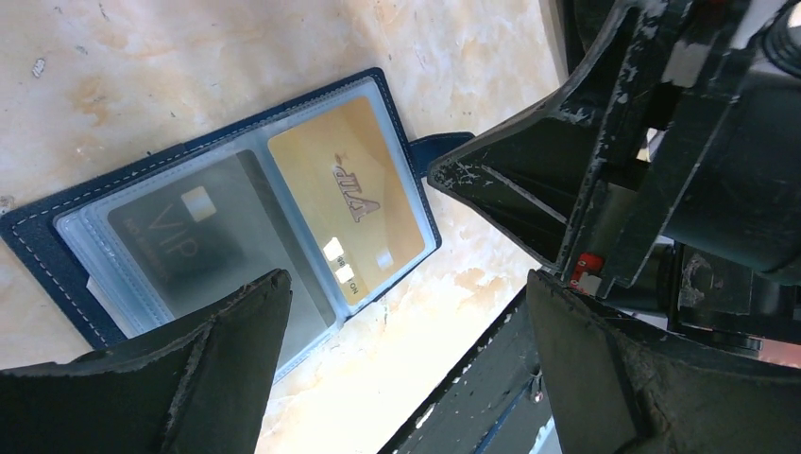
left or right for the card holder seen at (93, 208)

Left

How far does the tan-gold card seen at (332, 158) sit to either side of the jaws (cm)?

3.4cm to the left

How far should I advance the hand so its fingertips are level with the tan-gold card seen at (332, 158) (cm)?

~5.9cm

